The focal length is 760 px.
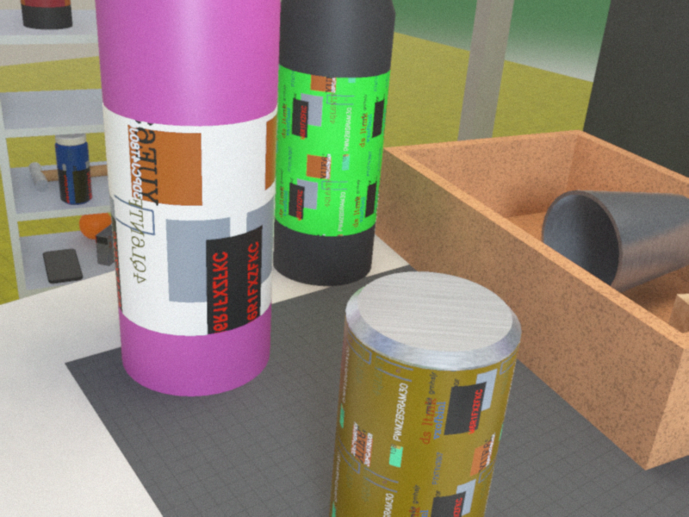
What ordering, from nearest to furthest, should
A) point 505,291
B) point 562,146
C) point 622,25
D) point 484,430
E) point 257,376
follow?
point 484,430
point 257,376
point 505,291
point 562,146
point 622,25

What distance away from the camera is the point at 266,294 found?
0.43 m

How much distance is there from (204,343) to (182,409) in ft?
0.13

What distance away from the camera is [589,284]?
16.25 inches

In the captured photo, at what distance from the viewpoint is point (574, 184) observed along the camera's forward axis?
680 millimetres

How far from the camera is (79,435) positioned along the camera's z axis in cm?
38.9

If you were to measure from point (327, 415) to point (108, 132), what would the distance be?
0.19 meters

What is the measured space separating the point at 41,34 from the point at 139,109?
45.44 inches

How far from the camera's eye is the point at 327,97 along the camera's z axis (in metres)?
0.48

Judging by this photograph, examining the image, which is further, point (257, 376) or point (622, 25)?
point (622, 25)

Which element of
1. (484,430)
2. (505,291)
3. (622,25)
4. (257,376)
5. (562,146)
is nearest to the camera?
(484,430)

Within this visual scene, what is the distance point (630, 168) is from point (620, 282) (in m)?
0.15

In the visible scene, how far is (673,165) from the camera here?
2.968ft

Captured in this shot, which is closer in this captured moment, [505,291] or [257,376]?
[257,376]

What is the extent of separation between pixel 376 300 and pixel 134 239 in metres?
0.16

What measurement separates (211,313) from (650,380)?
0.23 metres

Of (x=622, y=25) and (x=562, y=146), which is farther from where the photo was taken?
(x=622, y=25)

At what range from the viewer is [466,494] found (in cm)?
28.9

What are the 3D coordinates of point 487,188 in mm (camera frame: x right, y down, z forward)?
(123, -60, 649)

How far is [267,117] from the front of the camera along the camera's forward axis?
37.8 cm

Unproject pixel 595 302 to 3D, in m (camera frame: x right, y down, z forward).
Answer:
(0.135, 0.023, 0.409)

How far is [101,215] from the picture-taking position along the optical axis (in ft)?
5.73

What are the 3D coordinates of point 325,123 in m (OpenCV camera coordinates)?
(-0.013, -0.087, 0.491)
